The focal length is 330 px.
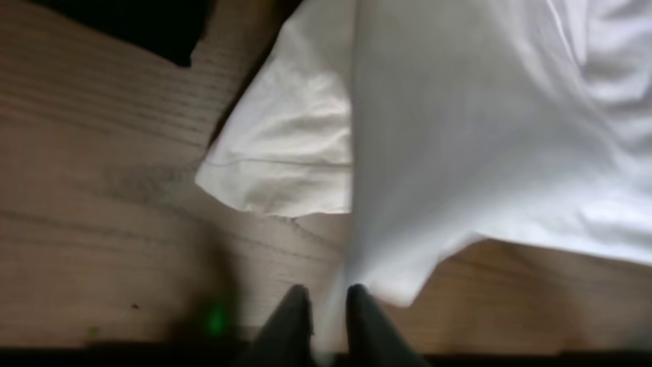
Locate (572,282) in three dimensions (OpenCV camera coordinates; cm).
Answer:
(25.0, 10.2, 33.7)

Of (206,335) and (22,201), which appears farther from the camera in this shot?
(206,335)

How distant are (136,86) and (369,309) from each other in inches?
7.19

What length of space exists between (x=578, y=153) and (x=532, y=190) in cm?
4.4

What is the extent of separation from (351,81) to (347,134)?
3.3 cm

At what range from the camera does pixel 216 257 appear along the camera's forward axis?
25.3 centimetres

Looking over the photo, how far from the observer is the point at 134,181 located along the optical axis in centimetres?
21.3

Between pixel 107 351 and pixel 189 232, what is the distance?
0.490 ft

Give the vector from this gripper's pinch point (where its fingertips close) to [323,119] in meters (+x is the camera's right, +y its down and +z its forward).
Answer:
(-0.002, -0.072, 0.104)

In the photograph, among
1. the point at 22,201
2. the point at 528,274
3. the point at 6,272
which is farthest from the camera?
the point at 528,274

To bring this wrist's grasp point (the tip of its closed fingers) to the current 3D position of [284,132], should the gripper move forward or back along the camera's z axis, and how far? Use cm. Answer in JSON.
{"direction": "forward", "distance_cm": 9.7}

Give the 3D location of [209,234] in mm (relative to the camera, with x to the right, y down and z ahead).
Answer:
(-87, 37, 242)

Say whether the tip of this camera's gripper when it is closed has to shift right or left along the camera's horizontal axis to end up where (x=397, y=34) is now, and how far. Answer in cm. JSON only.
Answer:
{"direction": "right", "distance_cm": 4.1}

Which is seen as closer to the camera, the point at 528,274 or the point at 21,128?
the point at 21,128

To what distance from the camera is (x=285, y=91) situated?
177 mm

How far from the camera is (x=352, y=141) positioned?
22.2 centimetres

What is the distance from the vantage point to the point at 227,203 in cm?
22.0

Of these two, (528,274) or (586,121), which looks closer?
(586,121)

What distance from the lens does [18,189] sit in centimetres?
20.4

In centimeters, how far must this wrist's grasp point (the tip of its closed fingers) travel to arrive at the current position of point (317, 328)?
23.6

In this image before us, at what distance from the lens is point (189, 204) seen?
227 millimetres

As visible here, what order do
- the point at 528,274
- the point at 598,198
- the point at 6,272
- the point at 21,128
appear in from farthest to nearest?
1. the point at 528,274
2. the point at 598,198
3. the point at 6,272
4. the point at 21,128

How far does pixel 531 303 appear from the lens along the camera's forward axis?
1.121 ft

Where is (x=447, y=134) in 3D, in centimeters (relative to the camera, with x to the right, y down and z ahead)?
(8.2, -3.4, 22.7)

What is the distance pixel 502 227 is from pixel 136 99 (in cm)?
28.4

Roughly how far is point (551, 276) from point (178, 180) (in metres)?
0.35

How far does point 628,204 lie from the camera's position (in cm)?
28.8
